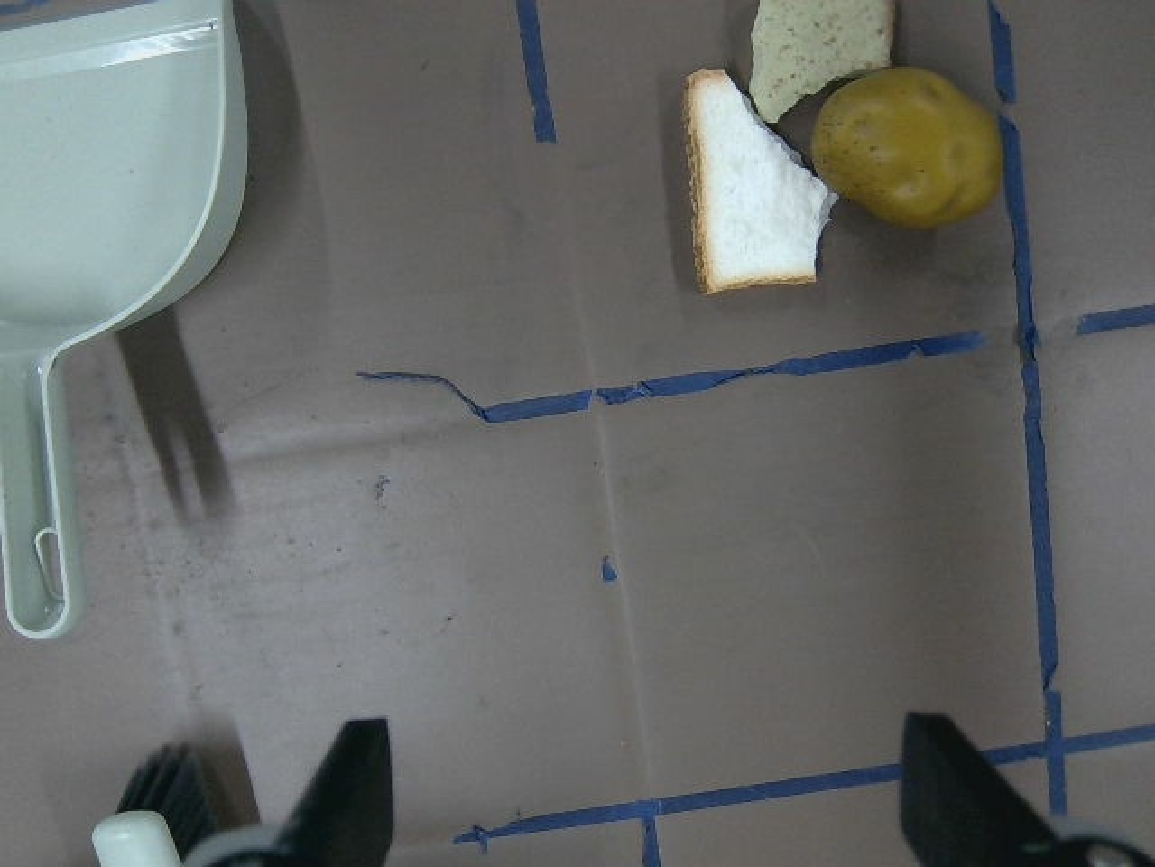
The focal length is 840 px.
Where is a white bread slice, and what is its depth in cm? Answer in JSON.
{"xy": [760, 206], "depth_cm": 42.3}
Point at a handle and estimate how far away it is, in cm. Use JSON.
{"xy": [38, 497], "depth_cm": 38.6}
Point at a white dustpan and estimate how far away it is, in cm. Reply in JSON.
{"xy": [121, 103], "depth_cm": 42.8}
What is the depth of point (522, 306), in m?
0.44
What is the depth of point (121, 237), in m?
0.44
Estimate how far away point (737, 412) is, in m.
0.45
